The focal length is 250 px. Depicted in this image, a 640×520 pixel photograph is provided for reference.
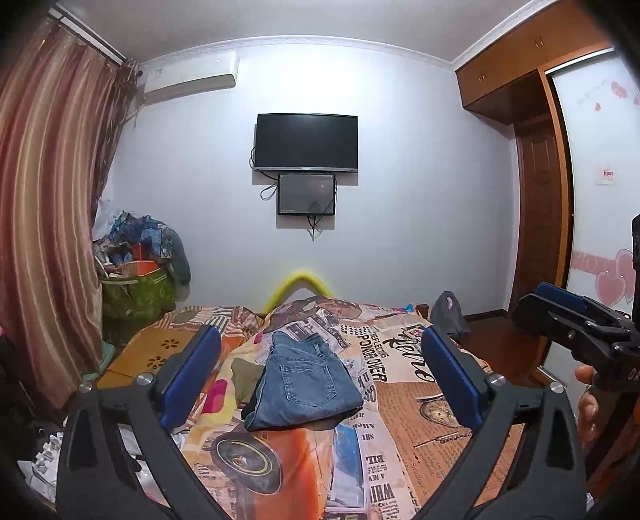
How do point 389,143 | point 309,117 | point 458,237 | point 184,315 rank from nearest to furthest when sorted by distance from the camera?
point 184,315
point 309,117
point 389,143
point 458,237

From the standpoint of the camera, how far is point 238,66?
147.2 cm

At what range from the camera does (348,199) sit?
1.754m

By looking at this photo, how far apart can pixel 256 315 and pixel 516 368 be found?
1790 millimetres

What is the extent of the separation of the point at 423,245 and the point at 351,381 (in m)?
1.623

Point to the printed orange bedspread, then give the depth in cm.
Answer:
(420,420), 39.9 cm

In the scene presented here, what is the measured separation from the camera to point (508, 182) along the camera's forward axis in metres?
1.873

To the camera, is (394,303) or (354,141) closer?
(354,141)

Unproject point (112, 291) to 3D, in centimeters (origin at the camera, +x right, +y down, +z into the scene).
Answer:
(-140.6, 21.7, 120.3)

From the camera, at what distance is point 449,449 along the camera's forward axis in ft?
0.937

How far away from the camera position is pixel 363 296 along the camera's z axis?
189.3 centimetres

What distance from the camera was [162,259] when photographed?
1.465 m

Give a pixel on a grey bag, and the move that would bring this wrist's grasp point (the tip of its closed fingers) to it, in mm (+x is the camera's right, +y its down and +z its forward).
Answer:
[448,316], offset (1002, 421, 1586)

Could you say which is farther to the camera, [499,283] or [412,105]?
[499,283]

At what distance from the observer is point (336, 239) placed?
1794 mm

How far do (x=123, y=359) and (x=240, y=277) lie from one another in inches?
46.38

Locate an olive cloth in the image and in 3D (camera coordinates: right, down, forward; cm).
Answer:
(243, 372), at (-20.7, 30.6, 58.7)

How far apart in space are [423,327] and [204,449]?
804 mm

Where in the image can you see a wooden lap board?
(151, 352)

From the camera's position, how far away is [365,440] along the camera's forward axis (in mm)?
342

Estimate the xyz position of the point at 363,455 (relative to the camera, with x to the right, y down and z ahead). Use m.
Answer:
(0.070, 0.324, 0.306)
